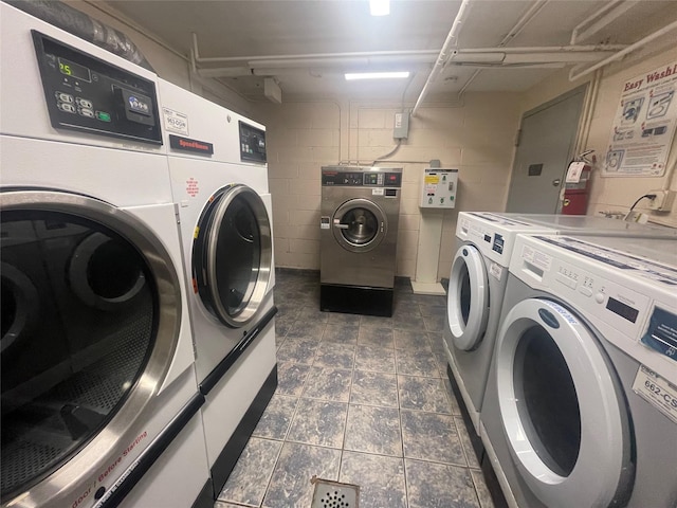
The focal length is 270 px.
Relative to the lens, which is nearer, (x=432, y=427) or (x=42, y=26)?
(x=42, y=26)

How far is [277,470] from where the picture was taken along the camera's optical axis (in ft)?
3.97

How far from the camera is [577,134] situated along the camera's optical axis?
1.99 metres

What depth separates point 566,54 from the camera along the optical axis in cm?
175

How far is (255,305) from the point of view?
4.12 ft

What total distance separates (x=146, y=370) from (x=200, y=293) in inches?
9.9

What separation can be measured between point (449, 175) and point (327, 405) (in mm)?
2467

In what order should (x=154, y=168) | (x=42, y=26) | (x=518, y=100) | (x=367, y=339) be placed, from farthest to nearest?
(x=518, y=100) > (x=367, y=339) > (x=154, y=168) > (x=42, y=26)

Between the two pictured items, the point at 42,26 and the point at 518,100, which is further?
the point at 518,100

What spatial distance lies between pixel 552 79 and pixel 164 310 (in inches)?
130

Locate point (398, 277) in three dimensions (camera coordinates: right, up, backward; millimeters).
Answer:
(758, -302, -3363)

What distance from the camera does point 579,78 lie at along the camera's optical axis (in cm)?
201

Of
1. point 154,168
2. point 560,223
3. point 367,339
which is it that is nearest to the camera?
point 154,168

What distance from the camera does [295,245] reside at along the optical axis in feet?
11.5

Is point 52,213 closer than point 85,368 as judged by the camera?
Yes

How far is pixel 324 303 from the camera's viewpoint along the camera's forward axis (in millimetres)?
2662

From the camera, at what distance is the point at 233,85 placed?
106 inches

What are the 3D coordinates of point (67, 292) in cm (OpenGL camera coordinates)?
(-62, -9, -60)

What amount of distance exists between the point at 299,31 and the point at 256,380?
2214mm

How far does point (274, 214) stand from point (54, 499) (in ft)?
10.2

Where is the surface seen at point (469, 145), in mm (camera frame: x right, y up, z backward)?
(1448, 1202, -2939)

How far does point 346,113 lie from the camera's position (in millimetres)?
2982

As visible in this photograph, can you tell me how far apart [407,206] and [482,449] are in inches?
96.1
